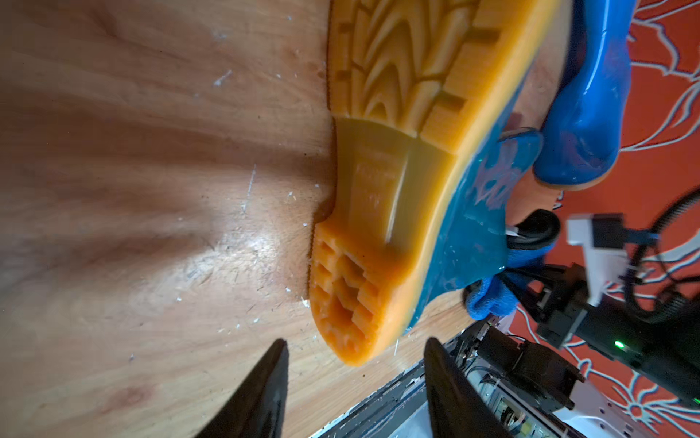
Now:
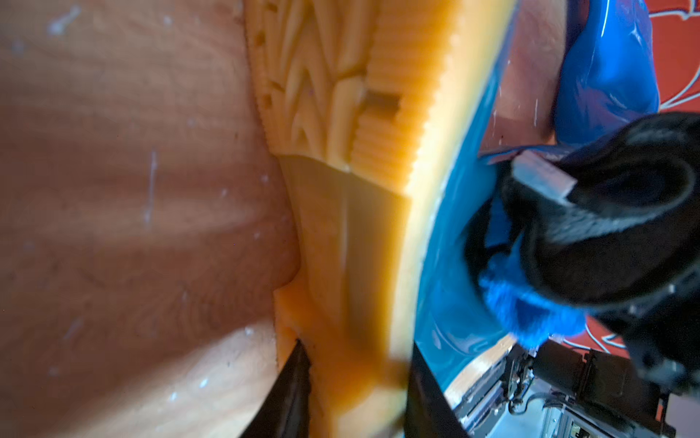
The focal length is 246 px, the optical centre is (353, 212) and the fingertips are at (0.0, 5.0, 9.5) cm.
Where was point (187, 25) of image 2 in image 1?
[289, 78]
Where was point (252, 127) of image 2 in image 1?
[316, 149]
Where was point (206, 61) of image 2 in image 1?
[296, 103]
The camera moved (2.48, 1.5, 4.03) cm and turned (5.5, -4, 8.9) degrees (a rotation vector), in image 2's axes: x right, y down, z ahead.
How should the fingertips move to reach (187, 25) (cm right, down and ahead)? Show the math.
Match in image 1: (289, 78)
Lens distortion: small
With the camera's turn undone = (289, 78) rotated by (-5.5, 4, -8.9) degrees = (292, 118)
Disparity in x = 292 - 187 = 105 px
Pixels from centre = 292 - 353 = -61 px
Depth = (focal length * move right - pixels from centre * move ahead) / disparity = (246 * 2.48 - (-61) * 4.03) / 105 = (610.08 - (-245.83)) / 105 = 855.91 / 105 = 8.2 cm
Right of the camera ~ -5.5 cm
Down from the camera ~ -5.8 cm
Offset = (right, down, depth) - fingertips = (-5.5, -5.8, 8.2) - (0.0, 5.0, 9.5) = (-5.5, -10.8, -1.3) cm
Between the fingers? no
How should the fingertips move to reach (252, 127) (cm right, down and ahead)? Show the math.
Match in image 1: (316, 149)
Lens distortion: small
With the camera's turn undone = (316, 149) rotated by (-5.5, 4, -8.9) degrees = (327, 179)
Disparity in x = 327 - 252 = 75 px
Pixels from centre = 327 - 353 = -26 px
Depth = (focal length * move right - pixels from centre * move ahead) / disparity = (246 * 2.48 - (-26) * 4.03) / 75 = (610.08 - (-104.78)) / 75 = 714.86 / 75 = 9.5 cm
Right of the camera ~ -3.9 cm
Down from the camera ~ -3.1 cm
Offset = (right, down, depth) - fingertips = (-3.9, -3.1, 9.5) - (0.0, 5.0, 9.5) = (-3.9, -8.1, 0.0) cm
Between the fingers? no
